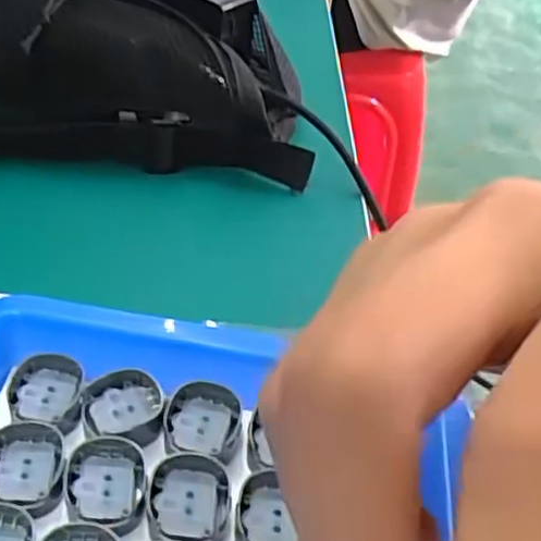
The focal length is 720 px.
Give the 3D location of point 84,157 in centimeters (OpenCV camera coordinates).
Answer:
(-10.6, -6.4, 40.1)

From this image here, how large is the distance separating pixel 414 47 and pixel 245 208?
31.38 inches

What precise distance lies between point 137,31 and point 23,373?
0.24 metres

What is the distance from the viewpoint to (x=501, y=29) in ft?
7.30

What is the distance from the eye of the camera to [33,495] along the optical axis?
8.54 inches

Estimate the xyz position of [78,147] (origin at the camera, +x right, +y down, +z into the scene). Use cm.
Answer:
(-10.8, -6.9, 39.8)

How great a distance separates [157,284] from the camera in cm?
41.5

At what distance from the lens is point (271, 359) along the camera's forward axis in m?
0.25

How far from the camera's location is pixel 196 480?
8.93 inches

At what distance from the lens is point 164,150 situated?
40.0cm

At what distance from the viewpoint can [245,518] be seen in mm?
221

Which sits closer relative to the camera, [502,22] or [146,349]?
[146,349]

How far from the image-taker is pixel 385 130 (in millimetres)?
1191

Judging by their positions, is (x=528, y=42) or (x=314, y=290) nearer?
(x=314, y=290)

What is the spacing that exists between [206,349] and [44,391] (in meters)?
0.06

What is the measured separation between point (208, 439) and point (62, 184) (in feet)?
0.70

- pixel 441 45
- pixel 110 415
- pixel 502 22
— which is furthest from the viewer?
pixel 502 22

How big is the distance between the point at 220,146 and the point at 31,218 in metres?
0.11

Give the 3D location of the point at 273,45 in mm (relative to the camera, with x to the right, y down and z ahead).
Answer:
(2, -138, 443)

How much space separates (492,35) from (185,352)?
85.70 inches

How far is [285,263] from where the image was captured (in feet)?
1.38

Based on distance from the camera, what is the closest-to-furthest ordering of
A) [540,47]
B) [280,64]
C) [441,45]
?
[280,64]
[441,45]
[540,47]

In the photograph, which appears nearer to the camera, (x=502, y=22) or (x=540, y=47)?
(x=540, y=47)
